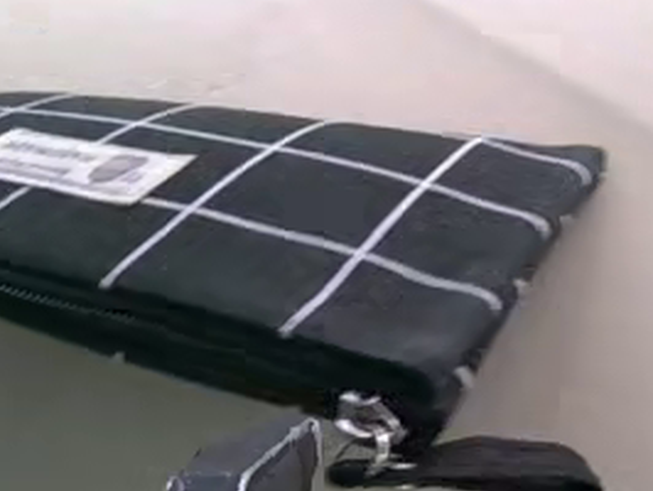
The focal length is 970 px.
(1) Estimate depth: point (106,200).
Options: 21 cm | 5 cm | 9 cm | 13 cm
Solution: 21 cm
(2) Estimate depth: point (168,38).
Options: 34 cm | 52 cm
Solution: 34 cm
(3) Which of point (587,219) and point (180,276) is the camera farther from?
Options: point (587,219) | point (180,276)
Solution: point (587,219)
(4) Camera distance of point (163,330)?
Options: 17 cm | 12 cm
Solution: 17 cm
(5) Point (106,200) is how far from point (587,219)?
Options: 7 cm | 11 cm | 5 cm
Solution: 11 cm
